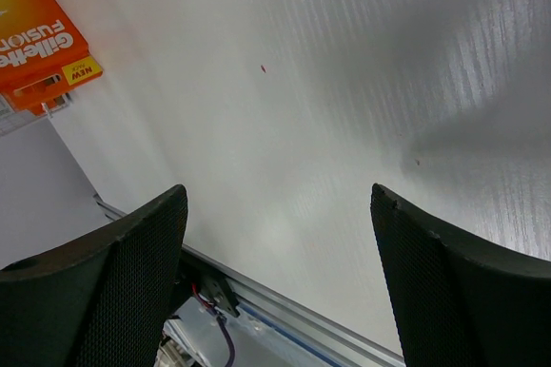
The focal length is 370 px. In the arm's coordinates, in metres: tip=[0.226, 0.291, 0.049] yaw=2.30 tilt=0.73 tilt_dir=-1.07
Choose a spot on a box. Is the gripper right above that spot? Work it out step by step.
Box: at (34, 57)
Going straight down, the gripper lands at: (335, 142)
Error right in the image ≈ -0.250 m
Error up in the image ≈ -0.025 m (as if seen from straight overhead; perspective puts the point's pixel above the landing spot)
Image right, in the arm's axes = (cos(yaw), sin(yaw)) = (cos(2.30), sin(2.30)) = (-0.666, 0.746)
Image up, in the arm's axes = (-sin(yaw), cos(yaw)) = (-0.746, -0.666)
Move = error right · image right + error up · image up = -0.250 · (-0.666, 0.746) + (-0.025) · (-0.746, -0.666) = (0.185, -0.170) m
Goal = tip + move = (0.226, 0.291) + (0.185, -0.170) = (0.411, 0.121) m
Distance to move = √(0.185² + (-0.170)²) = 0.251 m
Lined up (within 0.02 m)? 0.251 ≥ 0.02, so no
